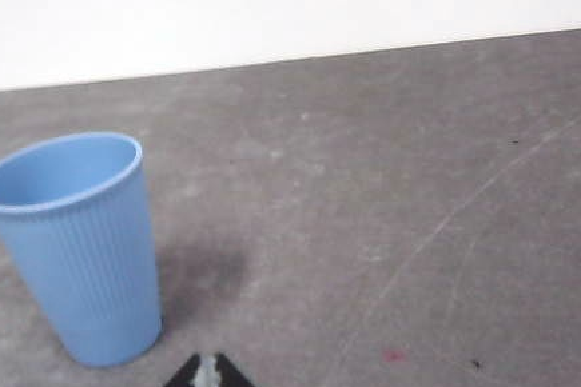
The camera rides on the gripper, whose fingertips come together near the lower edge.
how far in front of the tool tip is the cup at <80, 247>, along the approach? 5.5 in
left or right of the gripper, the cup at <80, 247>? Left
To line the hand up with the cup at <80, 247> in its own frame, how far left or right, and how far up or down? 2.3 in to the left, 0.9 in down
